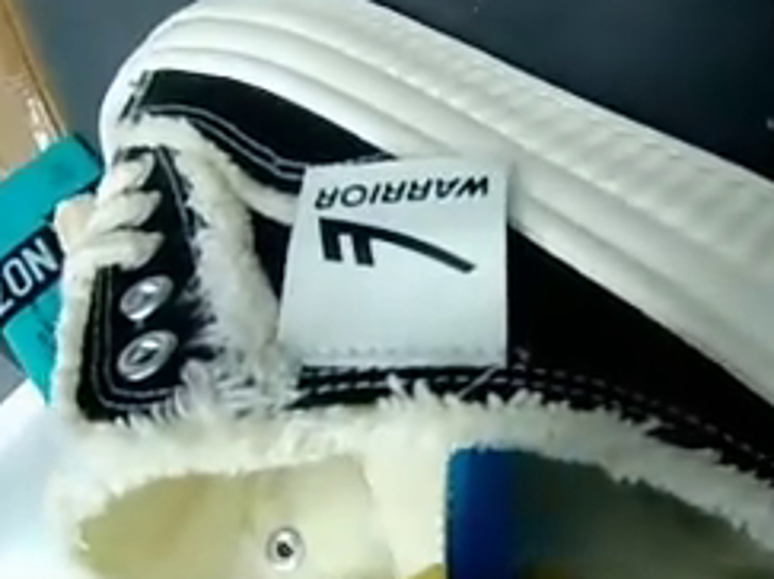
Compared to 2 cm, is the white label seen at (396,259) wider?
Yes
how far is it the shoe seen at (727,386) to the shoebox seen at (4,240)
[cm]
The real-world distance between the shoe seen at (727,386) and the shoebox seen at (4,240) is approximately 53.6 cm.
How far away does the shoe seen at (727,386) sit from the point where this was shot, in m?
In camera coordinates, the shoe seen at (727,386) has a depth of 0.088 m.
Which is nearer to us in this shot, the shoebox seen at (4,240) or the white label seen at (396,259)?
Of the shoebox seen at (4,240) and the white label seen at (396,259), the camera is closer to the white label.
